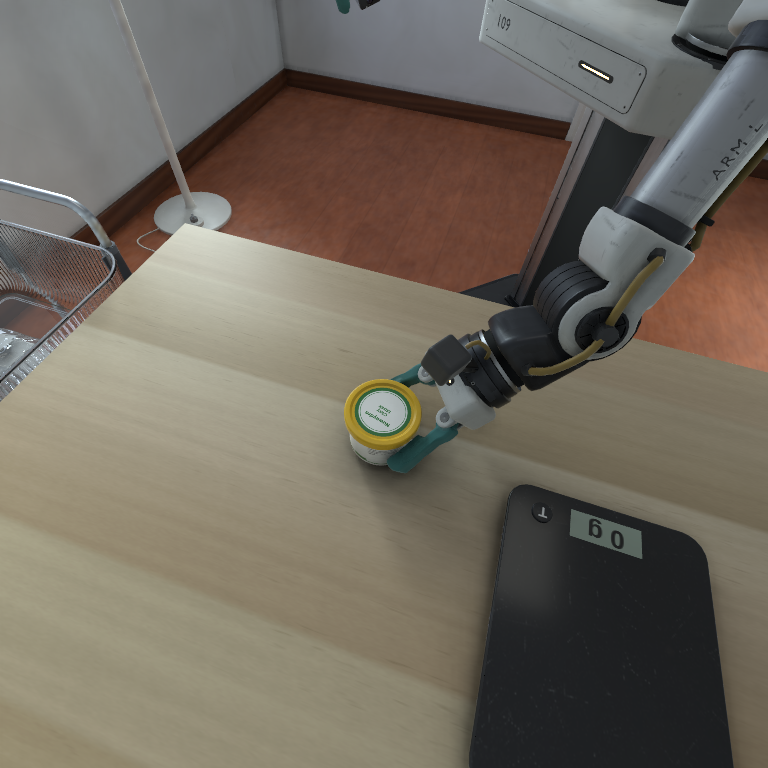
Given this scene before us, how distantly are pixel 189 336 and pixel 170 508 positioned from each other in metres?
0.20

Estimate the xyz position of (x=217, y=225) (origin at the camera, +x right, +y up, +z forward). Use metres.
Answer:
(-0.717, 0.683, 1.759)

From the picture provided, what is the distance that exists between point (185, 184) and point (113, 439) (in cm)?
166.3

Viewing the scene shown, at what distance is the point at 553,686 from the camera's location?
0.29m

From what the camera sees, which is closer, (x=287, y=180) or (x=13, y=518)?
(x=13, y=518)

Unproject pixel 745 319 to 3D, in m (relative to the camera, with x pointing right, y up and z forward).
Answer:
(1.422, 0.254, 1.605)

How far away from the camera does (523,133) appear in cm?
241.2

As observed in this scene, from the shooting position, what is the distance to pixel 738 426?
44.2 cm

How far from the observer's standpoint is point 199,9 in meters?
1.83

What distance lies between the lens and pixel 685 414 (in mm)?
448

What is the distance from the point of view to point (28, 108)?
4.293 feet

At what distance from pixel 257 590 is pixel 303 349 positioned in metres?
0.25

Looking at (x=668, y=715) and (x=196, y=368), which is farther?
(x=196, y=368)

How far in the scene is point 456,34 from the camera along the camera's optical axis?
2.17m

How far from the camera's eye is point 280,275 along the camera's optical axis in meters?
0.54

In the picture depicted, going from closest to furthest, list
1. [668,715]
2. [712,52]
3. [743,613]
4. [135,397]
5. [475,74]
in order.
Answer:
[668,715] → [743,613] → [135,397] → [712,52] → [475,74]

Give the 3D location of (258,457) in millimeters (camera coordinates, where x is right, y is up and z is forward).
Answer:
(-122, -71, 396)

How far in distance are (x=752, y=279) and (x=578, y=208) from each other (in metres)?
1.41

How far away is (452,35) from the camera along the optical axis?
218.4cm

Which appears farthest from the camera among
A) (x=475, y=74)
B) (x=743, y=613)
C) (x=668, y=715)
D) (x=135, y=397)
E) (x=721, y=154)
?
(x=475, y=74)

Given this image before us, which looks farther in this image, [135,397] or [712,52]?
[712,52]

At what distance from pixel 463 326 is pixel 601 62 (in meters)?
0.38

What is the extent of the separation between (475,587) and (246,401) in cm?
28.3
